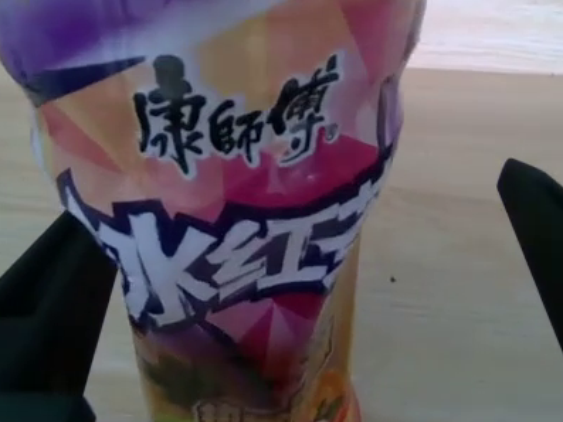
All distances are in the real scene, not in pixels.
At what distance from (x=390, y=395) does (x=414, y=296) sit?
0.172ft

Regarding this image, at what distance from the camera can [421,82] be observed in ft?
1.327

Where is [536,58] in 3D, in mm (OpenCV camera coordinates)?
(230, -138, 416)

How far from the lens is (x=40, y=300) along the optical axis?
0.080 meters

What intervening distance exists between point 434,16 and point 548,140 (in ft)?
0.505

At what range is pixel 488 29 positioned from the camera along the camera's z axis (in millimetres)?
407

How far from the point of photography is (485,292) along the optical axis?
22.4cm

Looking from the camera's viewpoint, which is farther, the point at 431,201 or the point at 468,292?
the point at 431,201

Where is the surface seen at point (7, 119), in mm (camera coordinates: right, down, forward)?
(-215, -72, 368)

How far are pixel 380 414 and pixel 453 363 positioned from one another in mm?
40

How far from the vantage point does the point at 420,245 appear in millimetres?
248

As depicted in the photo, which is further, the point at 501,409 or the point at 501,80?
the point at 501,80

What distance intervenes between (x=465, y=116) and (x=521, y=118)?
0.043 metres

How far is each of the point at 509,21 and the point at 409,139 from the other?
6.77 inches

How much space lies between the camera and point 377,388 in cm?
18.7

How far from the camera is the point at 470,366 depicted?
0.637 feet

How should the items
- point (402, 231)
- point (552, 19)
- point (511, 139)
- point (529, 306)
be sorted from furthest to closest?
1. point (552, 19)
2. point (511, 139)
3. point (402, 231)
4. point (529, 306)

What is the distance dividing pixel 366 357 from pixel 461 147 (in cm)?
18.7

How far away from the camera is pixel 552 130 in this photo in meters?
0.342

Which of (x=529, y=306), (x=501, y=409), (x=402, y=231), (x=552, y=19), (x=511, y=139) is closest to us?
(x=501, y=409)

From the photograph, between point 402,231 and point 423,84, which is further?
point 423,84

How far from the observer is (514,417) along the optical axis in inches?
7.01

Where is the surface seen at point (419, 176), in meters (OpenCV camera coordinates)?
(0.087, -0.022, 0.296)
